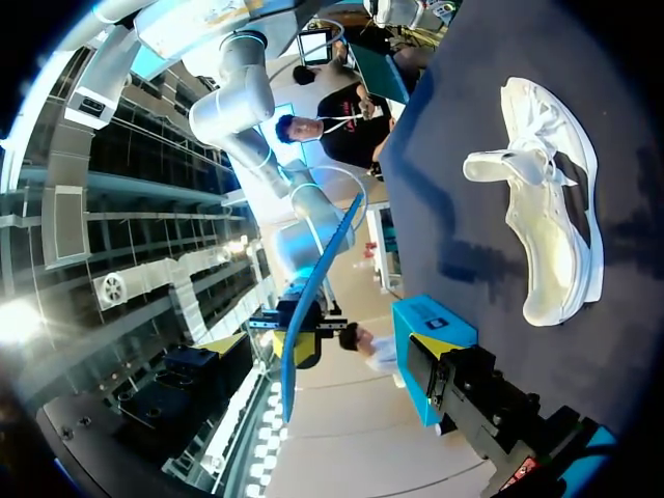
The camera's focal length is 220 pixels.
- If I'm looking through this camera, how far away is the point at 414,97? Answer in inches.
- 18.3in
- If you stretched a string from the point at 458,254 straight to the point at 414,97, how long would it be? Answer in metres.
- 0.451m
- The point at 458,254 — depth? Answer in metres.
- 0.488m
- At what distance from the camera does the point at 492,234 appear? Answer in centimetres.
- 33.5cm
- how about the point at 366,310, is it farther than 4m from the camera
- no
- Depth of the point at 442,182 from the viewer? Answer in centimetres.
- 48.8cm
